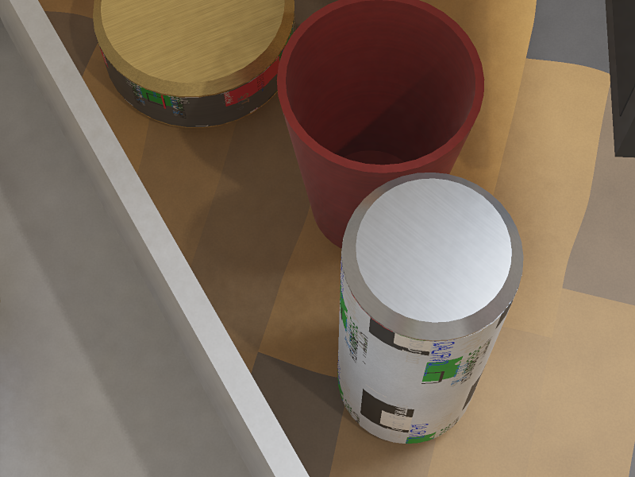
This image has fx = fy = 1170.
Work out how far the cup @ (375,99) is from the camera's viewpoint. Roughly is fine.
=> 47 centimetres
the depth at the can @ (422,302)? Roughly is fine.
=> 33 centimetres
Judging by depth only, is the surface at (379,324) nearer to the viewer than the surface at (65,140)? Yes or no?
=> yes
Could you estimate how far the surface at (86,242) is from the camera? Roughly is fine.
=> 48 centimetres
